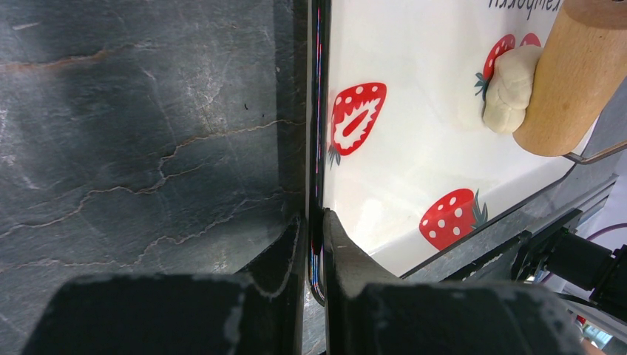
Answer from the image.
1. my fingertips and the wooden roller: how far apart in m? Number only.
0.157
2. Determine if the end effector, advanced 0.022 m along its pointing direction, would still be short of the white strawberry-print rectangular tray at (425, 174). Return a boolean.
true
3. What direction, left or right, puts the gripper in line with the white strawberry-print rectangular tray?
right
